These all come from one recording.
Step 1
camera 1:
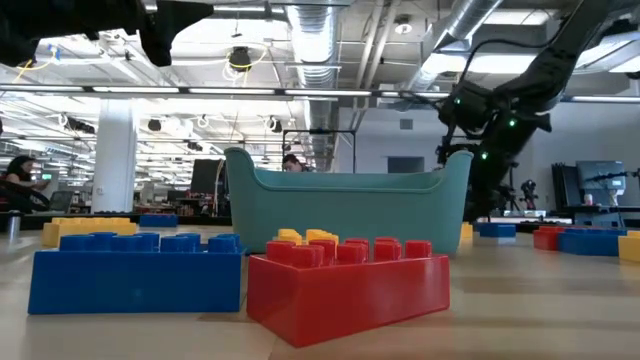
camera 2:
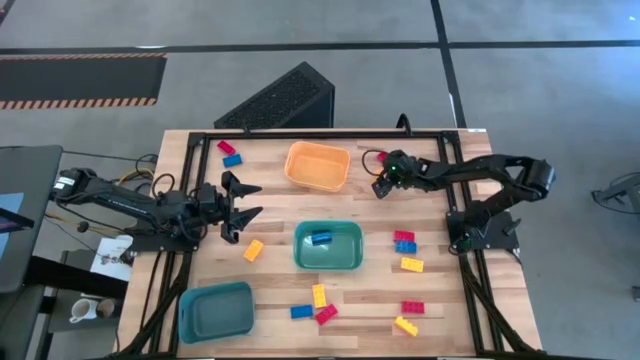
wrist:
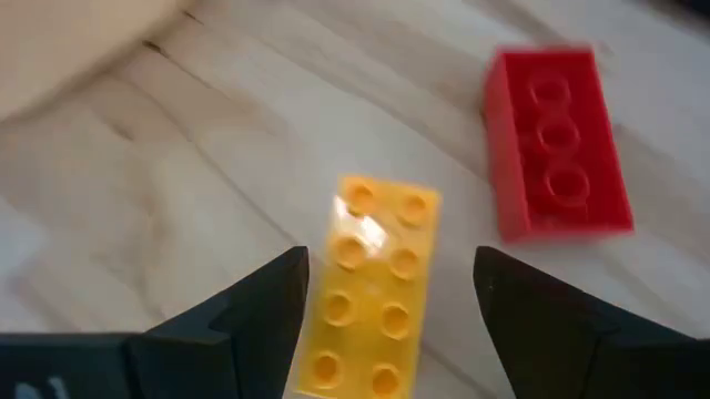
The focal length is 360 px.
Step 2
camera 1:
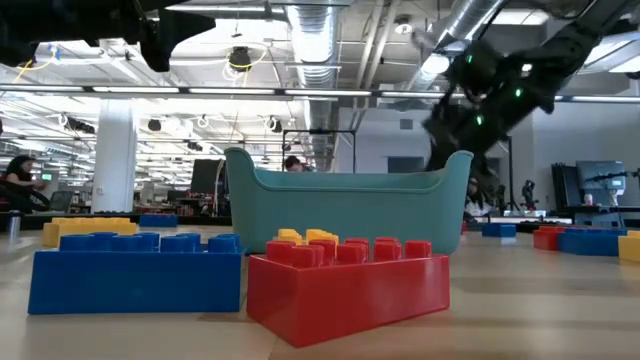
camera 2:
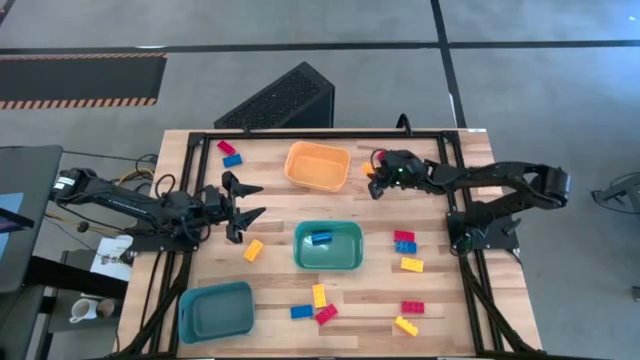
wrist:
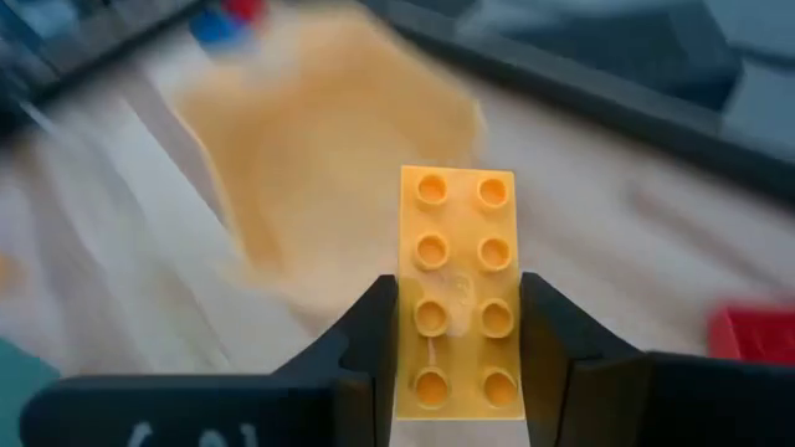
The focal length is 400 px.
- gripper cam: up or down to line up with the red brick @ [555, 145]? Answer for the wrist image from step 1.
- up
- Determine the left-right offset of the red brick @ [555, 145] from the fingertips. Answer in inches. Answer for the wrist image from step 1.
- right by 2.0 in
